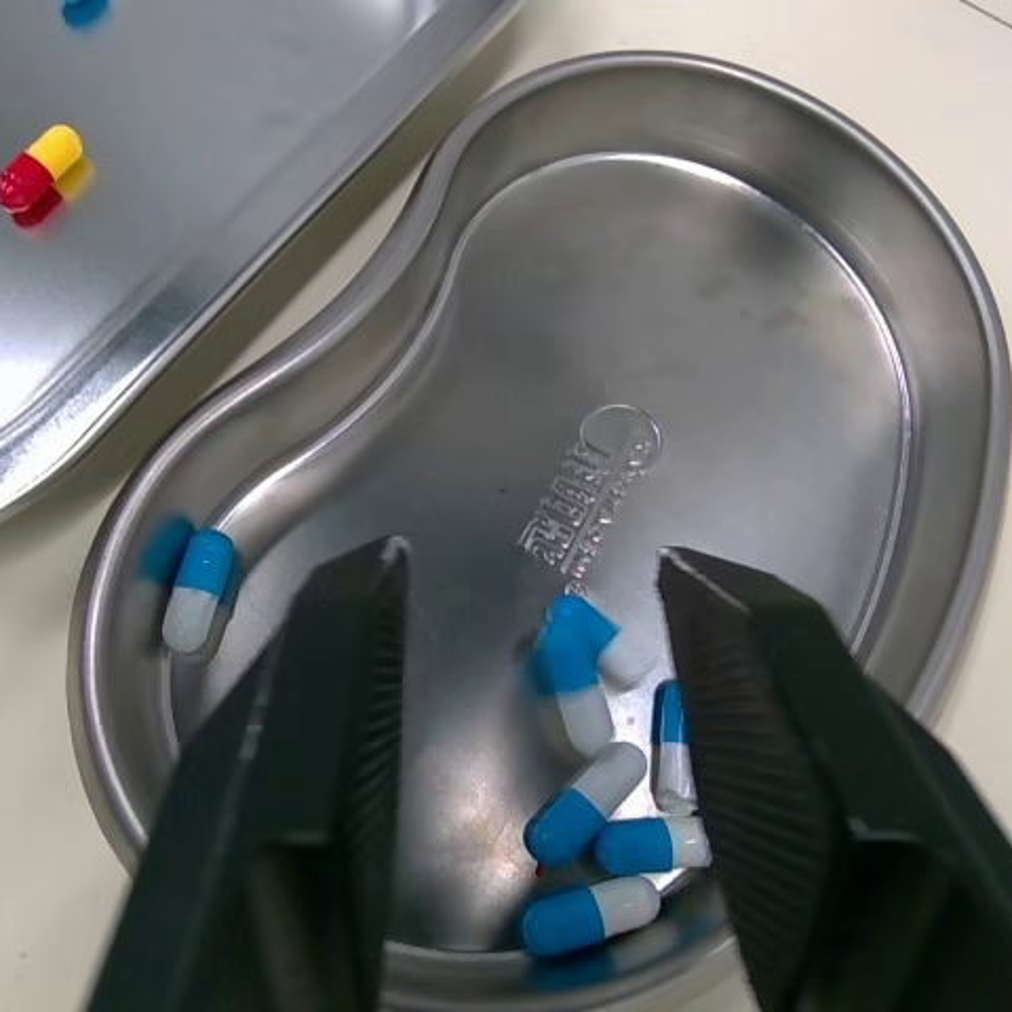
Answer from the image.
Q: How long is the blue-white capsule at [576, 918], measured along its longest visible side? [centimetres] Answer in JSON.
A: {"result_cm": 2.0}
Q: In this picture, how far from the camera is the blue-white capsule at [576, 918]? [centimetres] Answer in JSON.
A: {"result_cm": 11.6}
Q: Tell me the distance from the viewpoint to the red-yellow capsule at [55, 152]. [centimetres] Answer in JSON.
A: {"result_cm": 16.4}
